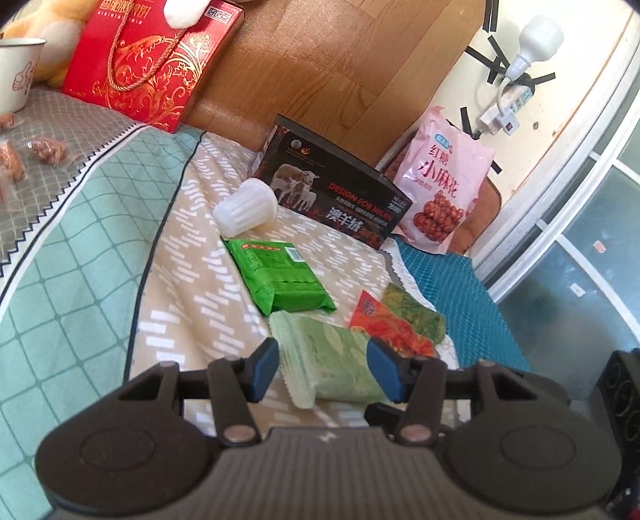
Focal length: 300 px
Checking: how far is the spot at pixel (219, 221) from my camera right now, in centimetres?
21.8 cm

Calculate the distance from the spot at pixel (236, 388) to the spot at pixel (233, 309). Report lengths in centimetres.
10.7 cm

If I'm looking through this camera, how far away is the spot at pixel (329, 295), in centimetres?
23.3 cm

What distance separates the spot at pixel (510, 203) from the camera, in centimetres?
68.3 cm

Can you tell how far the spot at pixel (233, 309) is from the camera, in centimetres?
17.8 cm

